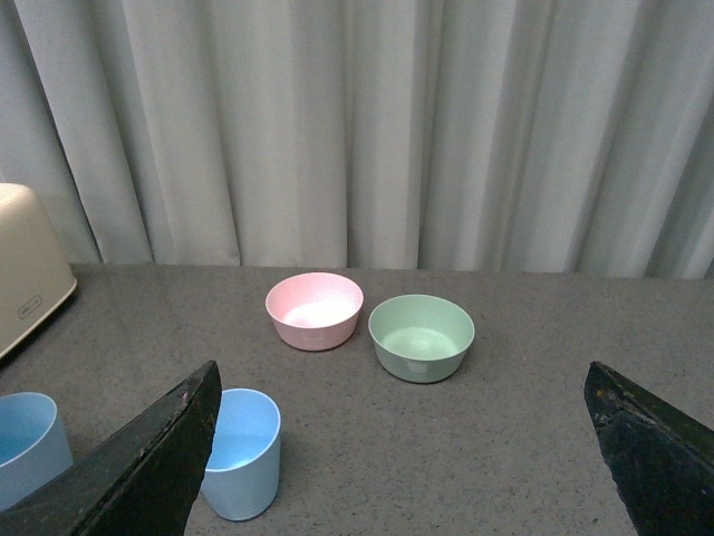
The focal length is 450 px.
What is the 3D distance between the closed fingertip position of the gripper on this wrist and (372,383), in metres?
0.400

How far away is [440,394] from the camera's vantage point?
47.2 centimetres

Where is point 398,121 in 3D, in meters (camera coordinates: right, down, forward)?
(0.055, -0.204, 0.594)

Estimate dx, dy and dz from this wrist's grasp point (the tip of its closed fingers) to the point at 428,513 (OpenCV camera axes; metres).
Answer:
(0.050, 0.173, 0.260)

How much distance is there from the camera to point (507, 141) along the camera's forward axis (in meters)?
0.625

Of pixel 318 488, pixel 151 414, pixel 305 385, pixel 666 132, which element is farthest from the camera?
pixel 666 132

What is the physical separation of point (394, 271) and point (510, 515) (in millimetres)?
402

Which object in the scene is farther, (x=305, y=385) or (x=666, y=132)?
(x=666, y=132)

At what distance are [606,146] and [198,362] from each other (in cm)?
60.5

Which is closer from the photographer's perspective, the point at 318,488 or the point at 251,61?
the point at 318,488

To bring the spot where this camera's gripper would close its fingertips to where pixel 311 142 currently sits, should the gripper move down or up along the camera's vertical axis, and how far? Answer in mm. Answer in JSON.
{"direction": "up", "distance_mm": 201}

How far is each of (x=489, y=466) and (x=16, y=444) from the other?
1.331 ft

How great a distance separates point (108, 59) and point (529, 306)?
0.650 m

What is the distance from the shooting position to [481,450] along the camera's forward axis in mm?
412

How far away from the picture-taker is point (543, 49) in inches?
22.78

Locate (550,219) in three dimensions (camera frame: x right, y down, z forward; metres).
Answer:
(0.297, -0.083, 0.683)

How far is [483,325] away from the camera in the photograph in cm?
57.8

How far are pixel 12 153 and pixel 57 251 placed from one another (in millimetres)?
162

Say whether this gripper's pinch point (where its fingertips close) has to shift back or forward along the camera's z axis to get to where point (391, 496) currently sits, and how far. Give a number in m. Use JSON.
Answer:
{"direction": "forward", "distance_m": 0.273}

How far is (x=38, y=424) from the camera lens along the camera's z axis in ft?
1.203

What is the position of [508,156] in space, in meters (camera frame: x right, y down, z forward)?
(0.220, -0.170, 0.647)

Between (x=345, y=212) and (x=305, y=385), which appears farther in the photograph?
(x=345, y=212)

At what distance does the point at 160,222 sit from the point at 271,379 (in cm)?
34.7

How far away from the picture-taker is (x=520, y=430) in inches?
17.02

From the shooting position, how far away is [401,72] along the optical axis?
56.0cm

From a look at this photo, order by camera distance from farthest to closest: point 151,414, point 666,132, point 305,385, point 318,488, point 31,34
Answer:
point 666,132 → point 31,34 → point 305,385 → point 318,488 → point 151,414

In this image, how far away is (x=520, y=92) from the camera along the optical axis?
0.600 m
